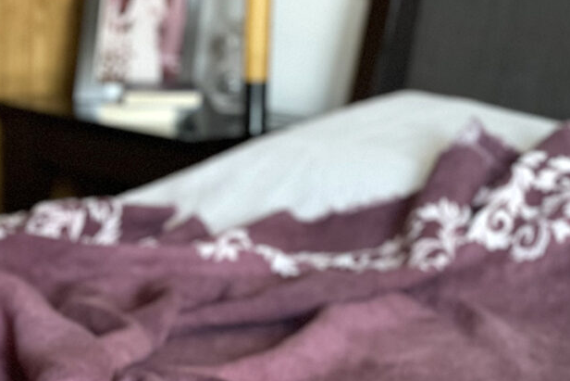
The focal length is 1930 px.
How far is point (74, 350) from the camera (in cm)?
249.3
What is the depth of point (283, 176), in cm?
319.1
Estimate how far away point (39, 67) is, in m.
4.098
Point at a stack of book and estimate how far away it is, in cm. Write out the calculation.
Pixel: (148, 109)
Opposite edges: (89, 114), (201, 105)
Span in pixels = sqrt((201 - 89)^2 + (114 - 105)^2) = 112 px
Physical span ≈ 22.0 cm
Depth = focal length * physical span / span in pixels = 1930 * 22.0 / 112 = 379.1 cm
